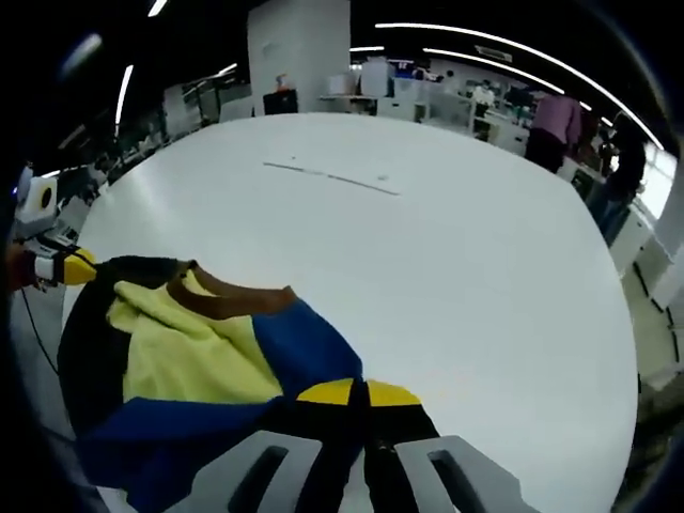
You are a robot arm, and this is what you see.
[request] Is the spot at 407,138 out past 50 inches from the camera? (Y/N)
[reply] N.
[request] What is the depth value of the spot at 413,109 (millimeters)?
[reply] The spot at 413,109 sits about 1670 millimeters away.
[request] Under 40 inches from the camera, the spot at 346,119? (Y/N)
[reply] Y.
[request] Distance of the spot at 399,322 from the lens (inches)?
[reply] 6.8 inches or so.
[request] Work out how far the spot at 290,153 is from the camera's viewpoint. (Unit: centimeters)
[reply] Approximately 43.5 centimeters.
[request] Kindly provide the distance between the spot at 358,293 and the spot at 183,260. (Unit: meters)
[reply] Roughly 0.219 meters in a straight line.
